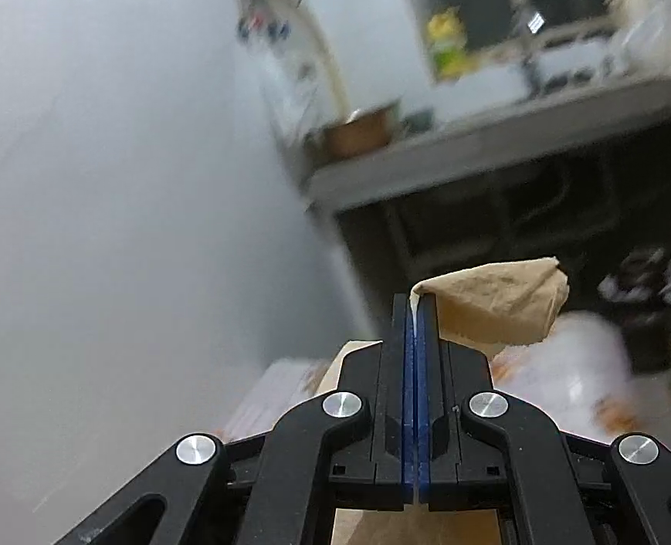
Pixel (416,204) appears at a camera distance of 1.6 m.
Pixel (310,381) is at a depth of 0.8 m.
For pixel (654,191) versus pixel (221,316), the deeper object is pixel (654,191).
